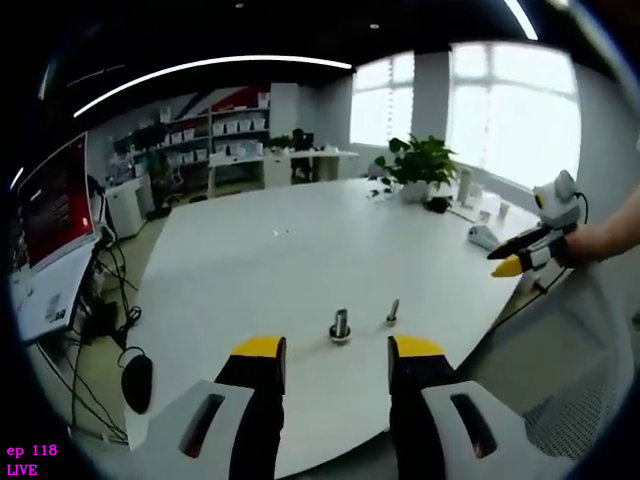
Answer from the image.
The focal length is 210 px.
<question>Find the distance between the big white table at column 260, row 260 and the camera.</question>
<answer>That's 54.1 cm.</answer>
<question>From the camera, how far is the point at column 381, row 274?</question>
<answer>50.3 cm or so.</answer>
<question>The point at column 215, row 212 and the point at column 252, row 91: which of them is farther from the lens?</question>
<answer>The point at column 252, row 91 is the more distant one.</answer>
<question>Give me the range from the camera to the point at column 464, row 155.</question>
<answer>About 217.1 cm.</answer>
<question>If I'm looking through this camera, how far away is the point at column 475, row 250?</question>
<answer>61.7 cm or so.</answer>
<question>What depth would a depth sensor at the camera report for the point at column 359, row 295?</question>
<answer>Depth: 43.8 cm.</answer>
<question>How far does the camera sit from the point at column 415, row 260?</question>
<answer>That's 55.9 cm.</answer>
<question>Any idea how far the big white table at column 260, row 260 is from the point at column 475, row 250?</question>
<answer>About 69.2 cm apart.</answer>
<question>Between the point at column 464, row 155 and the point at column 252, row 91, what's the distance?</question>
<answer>Close to 527.0 cm.</answer>
